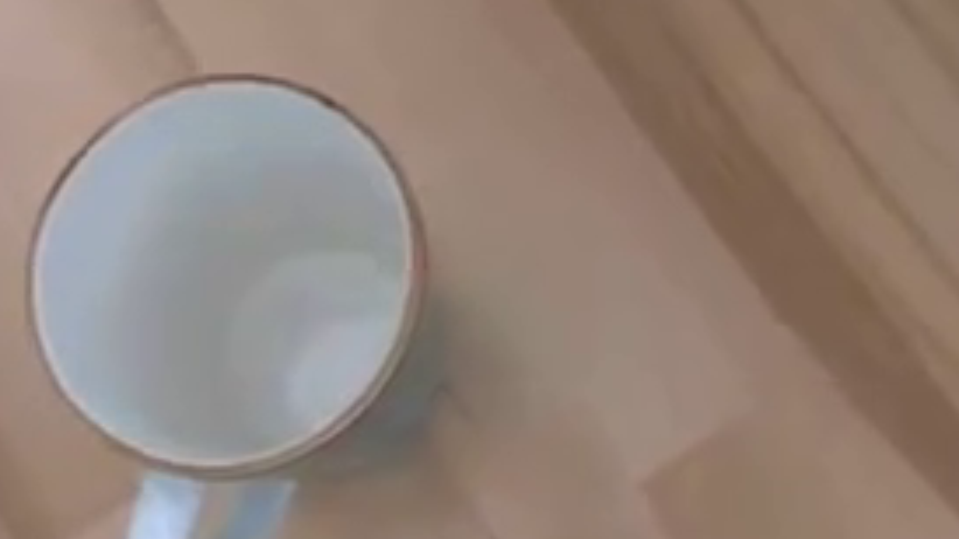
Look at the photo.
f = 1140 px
- Hey, how wide's the white mug? (in mm)
- roughly 91 millimetres
